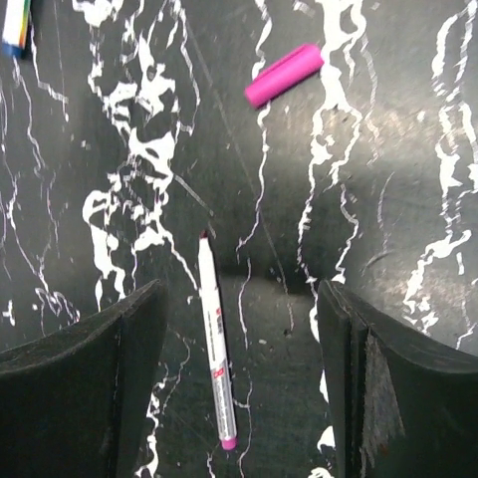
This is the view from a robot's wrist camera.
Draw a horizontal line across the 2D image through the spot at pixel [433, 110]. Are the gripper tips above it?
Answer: No.
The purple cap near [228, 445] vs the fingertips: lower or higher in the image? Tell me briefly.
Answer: In the image, the purple cap near [228, 445] appears lower than the fingertips.
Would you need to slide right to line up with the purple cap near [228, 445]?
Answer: no
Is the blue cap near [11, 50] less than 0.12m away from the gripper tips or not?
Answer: no
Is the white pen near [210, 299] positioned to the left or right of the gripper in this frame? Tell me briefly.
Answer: Left, as far as I can tell.
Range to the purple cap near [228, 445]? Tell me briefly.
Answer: Approximately 0.235m.
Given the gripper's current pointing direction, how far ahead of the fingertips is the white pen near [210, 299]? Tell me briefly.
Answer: Around 0.035m forward.
